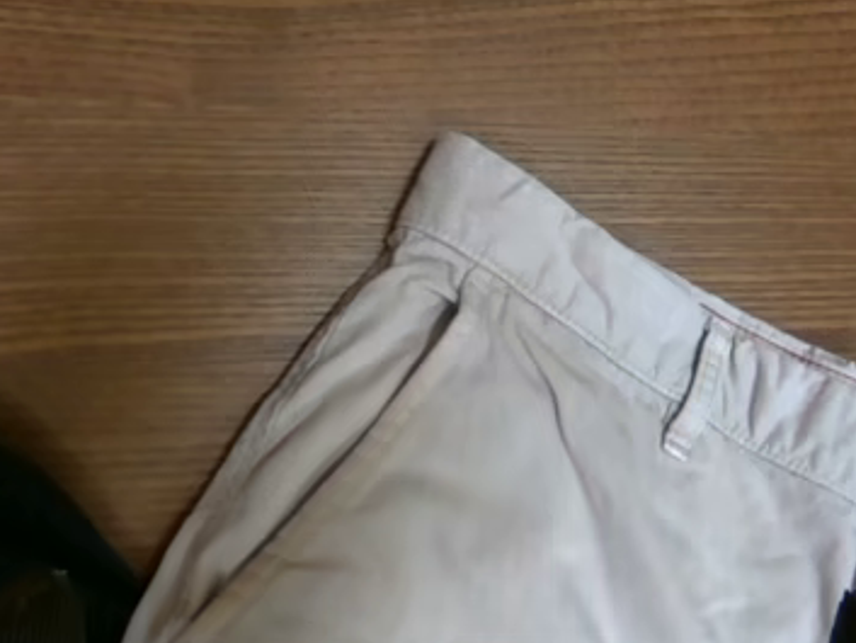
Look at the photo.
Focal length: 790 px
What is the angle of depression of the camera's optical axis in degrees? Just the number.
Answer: 80
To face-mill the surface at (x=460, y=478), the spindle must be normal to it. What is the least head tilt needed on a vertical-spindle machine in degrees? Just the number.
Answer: 0
